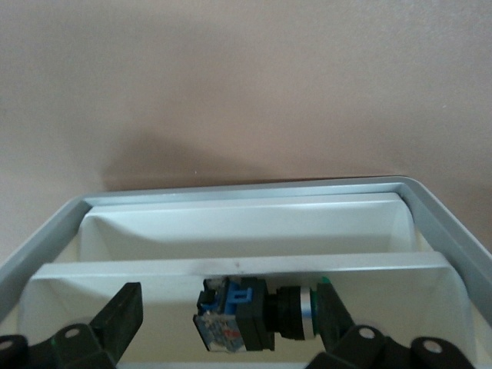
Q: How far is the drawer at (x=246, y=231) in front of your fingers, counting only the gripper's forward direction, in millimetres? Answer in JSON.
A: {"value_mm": 83}
